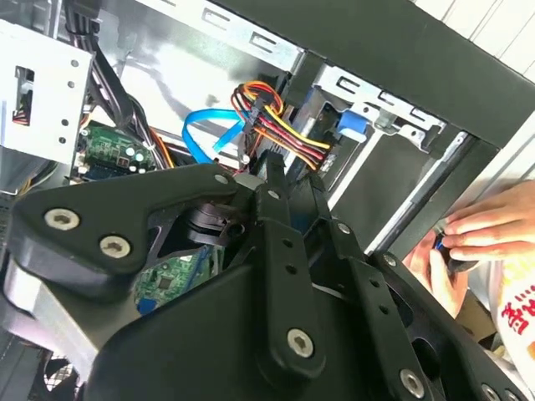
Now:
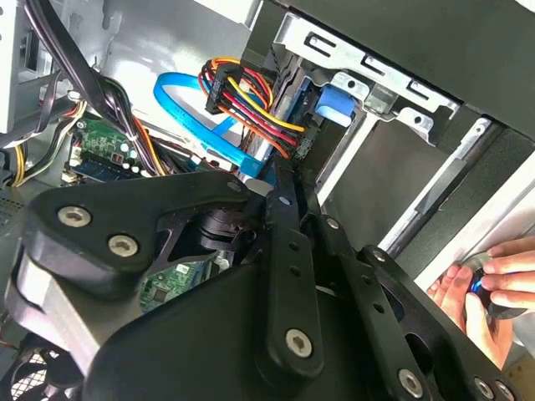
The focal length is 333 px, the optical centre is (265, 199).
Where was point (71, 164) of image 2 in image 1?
[80, 171]
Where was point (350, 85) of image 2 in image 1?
[365, 111]
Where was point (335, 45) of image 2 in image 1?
[359, 85]
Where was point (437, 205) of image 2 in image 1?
[428, 197]
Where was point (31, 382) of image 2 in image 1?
[61, 376]
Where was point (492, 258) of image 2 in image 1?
[450, 223]
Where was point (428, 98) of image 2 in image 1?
[424, 120]
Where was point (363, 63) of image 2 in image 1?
[379, 97]
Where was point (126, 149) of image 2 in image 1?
[132, 153]
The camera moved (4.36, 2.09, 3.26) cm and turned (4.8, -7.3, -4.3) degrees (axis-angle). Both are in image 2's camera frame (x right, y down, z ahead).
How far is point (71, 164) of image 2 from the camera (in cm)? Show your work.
In image 1: (80, 171)
Lens distortion: small
With the camera's turn undone = (80, 171) rotated by (-4.8, 7.3, 4.3) degrees = (134, 188)
Parallax in x = 134 − 71 = 63 px
Pixels from centre = 134 − 265 = -131 px
Depth = (focal length × move right − pixels from centre × move ahead) ÷ parallax = (333 × 4.36 − (-131) × 3.26) ÷ 63 = (1451.88 − (-427.06)) ÷ 63 = 1878.94 ÷ 63 = 29.8 cm
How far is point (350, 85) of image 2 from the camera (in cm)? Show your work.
In image 1: (365, 111)
Lens distortion: small
With the camera's turn undone = (365, 111) rotated by (-4.8, 7.3, 4.3) degrees = (417, 146)
Parallax in x = 417 − 350 = 67 px
Pixels from centre = 417 − 265 = 152 px
Depth = (focal length × move right − pixels from centre × move ahead) ÷ parallax = (333 × 4.36 − 152 × 3.26) ÷ 67 = (1451.88 − 495.52) ÷ 67 = 956.36 ÷ 67 = 14.3 cm
